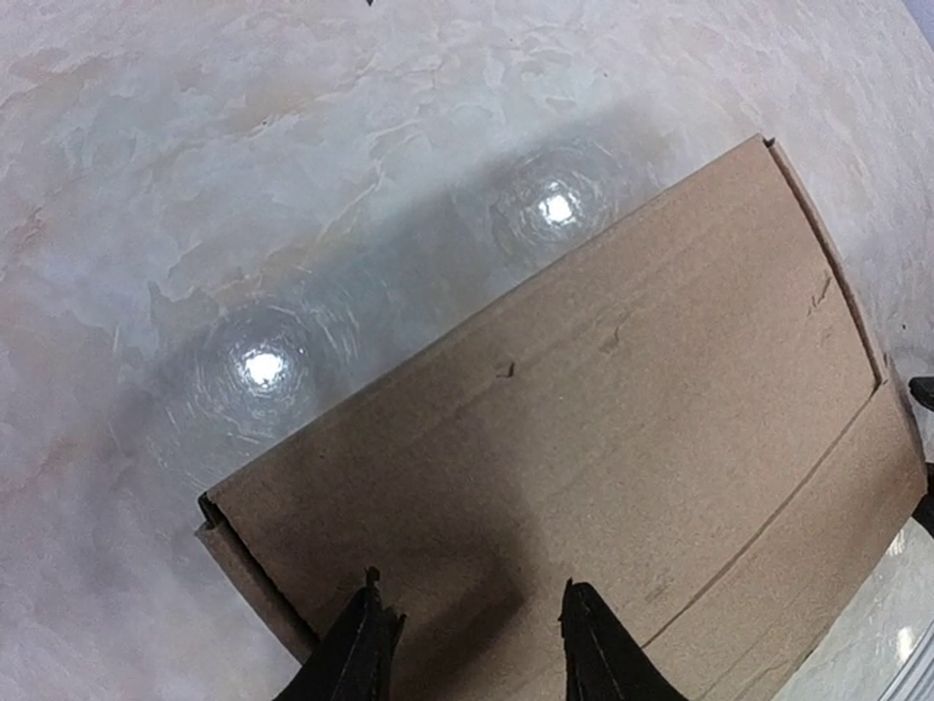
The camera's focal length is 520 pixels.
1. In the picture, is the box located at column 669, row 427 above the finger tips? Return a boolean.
true
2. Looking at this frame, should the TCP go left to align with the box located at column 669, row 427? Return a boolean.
false
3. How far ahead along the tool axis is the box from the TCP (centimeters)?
3.1 cm
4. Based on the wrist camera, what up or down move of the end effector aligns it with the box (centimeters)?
up 2.2 cm
